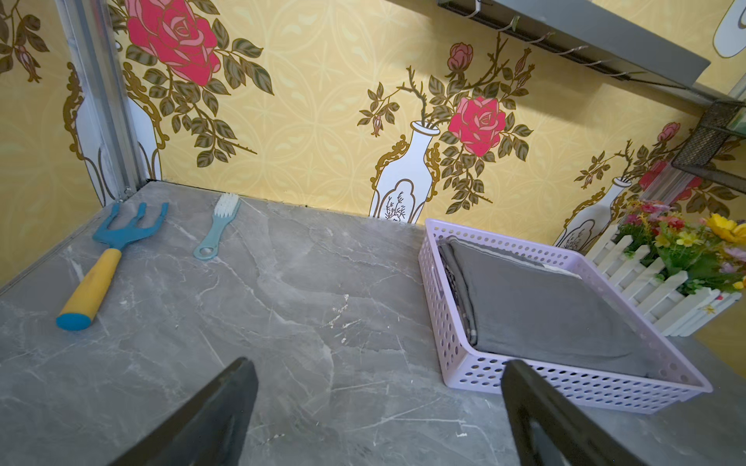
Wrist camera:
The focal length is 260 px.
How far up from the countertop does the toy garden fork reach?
2.3 centimetres
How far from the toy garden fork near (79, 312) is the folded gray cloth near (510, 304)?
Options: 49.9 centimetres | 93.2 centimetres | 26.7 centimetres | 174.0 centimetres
49.9 centimetres
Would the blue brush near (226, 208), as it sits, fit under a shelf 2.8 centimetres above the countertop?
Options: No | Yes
Yes
